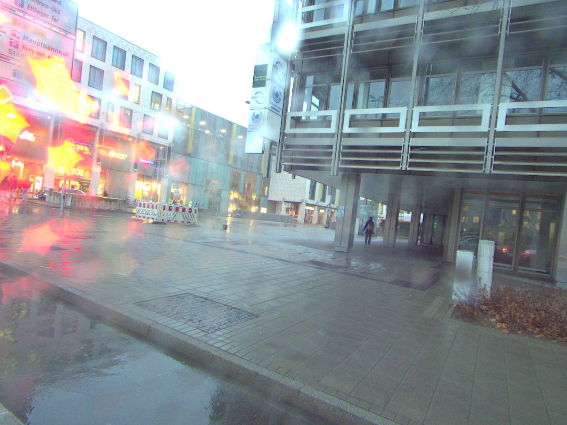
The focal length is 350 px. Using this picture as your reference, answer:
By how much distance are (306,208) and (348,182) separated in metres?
62.2

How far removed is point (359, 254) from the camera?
13.8 metres

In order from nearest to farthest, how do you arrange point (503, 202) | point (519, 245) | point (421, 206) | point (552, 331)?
1. point (552, 331)
2. point (519, 245)
3. point (503, 202)
4. point (421, 206)

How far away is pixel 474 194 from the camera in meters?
14.2

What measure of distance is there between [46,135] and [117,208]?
1018 inches

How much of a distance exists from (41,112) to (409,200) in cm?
4074

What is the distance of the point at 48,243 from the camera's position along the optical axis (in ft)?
30.4

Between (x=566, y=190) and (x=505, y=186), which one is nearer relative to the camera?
(x=566, y=190)

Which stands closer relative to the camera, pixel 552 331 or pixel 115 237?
pixel 552 331

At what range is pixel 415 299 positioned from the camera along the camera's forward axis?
681 centimetres

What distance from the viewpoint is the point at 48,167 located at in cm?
4191

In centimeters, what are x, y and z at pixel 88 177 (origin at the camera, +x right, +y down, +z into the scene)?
(-2731, -465, 5092)

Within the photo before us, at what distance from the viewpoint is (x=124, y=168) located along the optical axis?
5242cm

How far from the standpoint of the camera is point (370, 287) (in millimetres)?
7599

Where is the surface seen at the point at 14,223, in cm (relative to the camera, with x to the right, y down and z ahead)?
(-915, 38, 1244)

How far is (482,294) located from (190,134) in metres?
60.2

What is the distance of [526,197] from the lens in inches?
515

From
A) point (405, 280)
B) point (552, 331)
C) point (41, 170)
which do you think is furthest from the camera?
point (41, 170)

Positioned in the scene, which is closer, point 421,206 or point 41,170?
point 421,206

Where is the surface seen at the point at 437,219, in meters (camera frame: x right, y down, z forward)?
(15.06, 0.65, 33.30)

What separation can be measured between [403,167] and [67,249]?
9.90m

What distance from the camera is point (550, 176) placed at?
944 cm

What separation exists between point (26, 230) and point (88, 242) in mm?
2691
